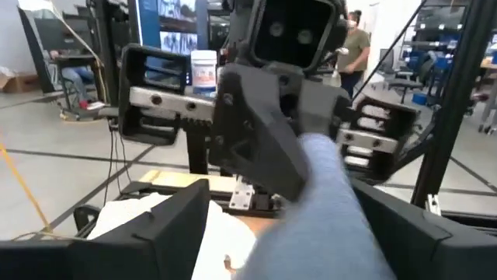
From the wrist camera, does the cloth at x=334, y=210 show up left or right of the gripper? Right.
